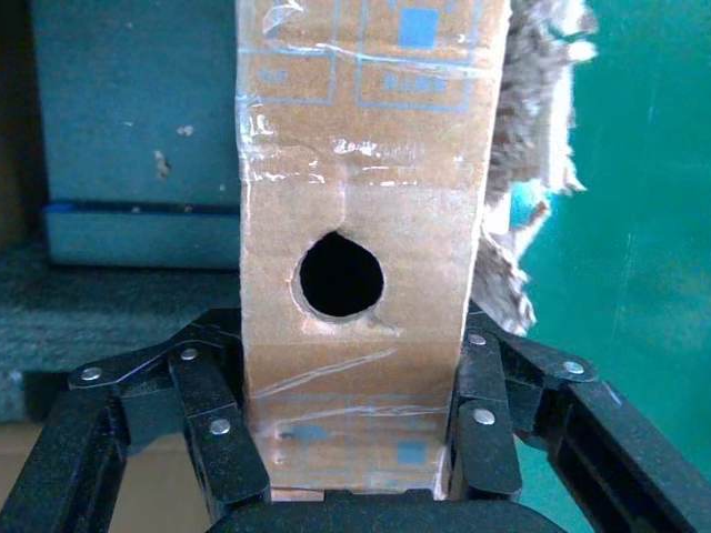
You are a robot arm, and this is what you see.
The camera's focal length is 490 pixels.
Q1. Depth reading at point (201,104)?
A1. 300 mm.

Q2. Range to point (166,116)?
A2. 298 mm.

Q3. Tell me the distance from the viewpoint to point (138,241).
A3. 308 mm.

